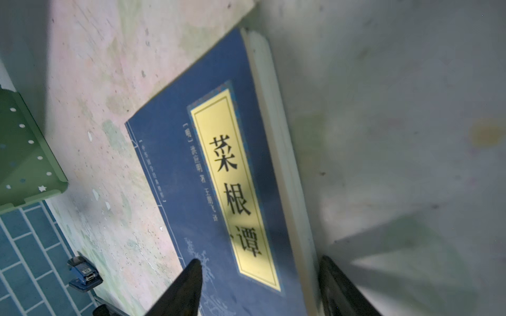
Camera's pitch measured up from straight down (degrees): 36
